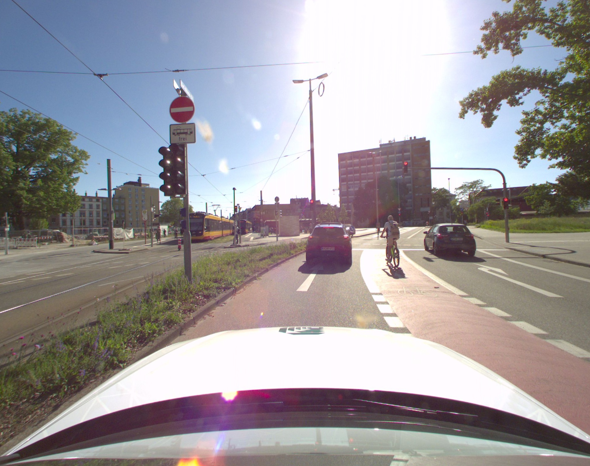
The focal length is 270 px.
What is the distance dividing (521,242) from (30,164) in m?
63.3

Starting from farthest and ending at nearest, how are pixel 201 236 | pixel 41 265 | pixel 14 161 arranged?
pixel 14 161
pixel 201 236
pixel 41 265

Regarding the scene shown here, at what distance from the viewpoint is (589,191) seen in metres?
14.8

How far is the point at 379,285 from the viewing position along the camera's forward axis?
22.4 ft

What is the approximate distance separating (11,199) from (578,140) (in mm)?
56820

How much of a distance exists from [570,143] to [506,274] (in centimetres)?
1333

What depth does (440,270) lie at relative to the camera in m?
8.87

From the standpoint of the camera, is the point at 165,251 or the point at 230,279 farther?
the point at 165,251

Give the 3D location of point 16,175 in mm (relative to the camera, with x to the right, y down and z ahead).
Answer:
(-40946, -8402, 39995)

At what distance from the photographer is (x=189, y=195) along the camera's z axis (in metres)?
5.87

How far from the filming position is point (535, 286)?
6.40 m

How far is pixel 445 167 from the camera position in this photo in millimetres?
19183

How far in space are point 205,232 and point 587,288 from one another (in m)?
30.4

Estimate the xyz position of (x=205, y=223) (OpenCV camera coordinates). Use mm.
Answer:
(-10435, -1070, 31797)

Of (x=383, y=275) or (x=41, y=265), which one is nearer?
(x=383, y=275)

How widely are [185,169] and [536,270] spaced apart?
10766 mm

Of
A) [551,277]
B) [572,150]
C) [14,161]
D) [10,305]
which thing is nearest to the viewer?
[10,305]

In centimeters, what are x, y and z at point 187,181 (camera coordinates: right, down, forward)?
(-240, -113, 603)

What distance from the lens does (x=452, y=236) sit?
12235 millimetres

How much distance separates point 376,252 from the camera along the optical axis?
14.3 m

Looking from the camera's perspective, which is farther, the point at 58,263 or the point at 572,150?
the point at 572,150

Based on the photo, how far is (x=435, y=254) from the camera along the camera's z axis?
1288 centimetres

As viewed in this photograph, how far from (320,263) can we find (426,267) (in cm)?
374
